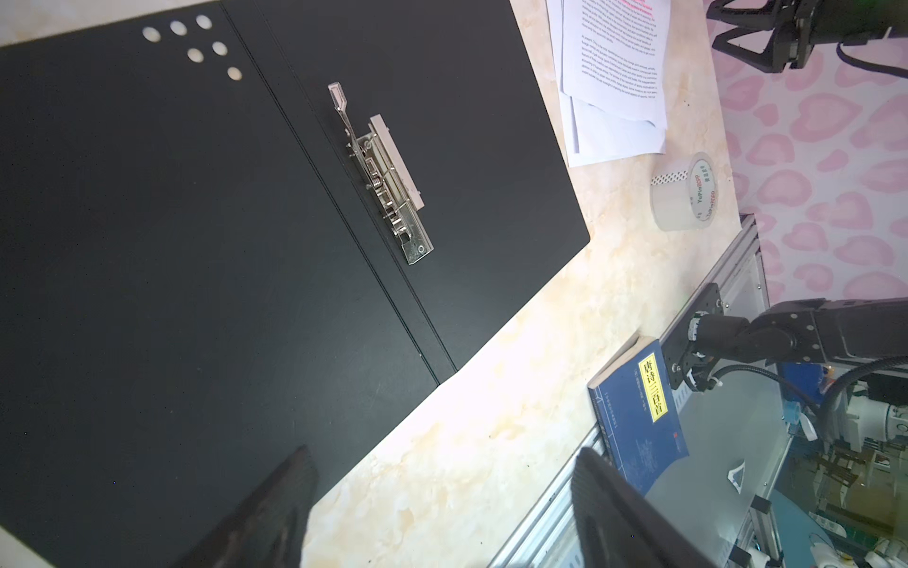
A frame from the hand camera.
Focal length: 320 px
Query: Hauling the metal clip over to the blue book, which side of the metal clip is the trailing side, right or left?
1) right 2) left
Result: 2
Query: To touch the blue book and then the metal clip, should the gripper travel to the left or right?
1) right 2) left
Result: 2
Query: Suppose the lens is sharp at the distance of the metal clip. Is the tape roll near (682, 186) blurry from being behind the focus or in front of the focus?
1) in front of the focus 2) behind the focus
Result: 2
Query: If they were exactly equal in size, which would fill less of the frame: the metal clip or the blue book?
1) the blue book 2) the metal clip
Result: 1
